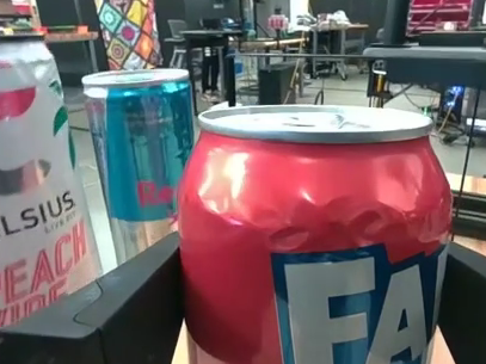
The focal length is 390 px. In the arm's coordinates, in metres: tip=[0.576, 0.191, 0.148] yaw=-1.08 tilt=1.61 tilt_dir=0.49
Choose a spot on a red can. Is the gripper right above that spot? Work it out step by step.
Red can: pixel (314, 251)
Going straight down, the gripper lands at: (307, 250)
Error right in the image ≈ -0.003 m
Error up in the image ≈ -0.039 m
Image right, in the arm's axes = (cos(yaw), sin(yaw)) = (cos(-1.08), sin(-1.08)) = (0.471, -0.882)
Image up, in the arm's axes = (-sin(yaw), cos(yaw)) = (0.882, 0.471)
Move = error right * image right + error up * image up = -0.003 * (0.471, -0.882) + (-0.039) * (0.882, 0.471) = (-0.036, -0.016) m
New position = tip + move = (0.576, 0.191) + (-0.036, -0.016) = (0.540, 0.175) m
Length of the move = sqrt((-0.036)^2 + (-0.016)^2) = 0.039 m
Lined up (within 0.02 m)? 0.039 >= 0.02, so no
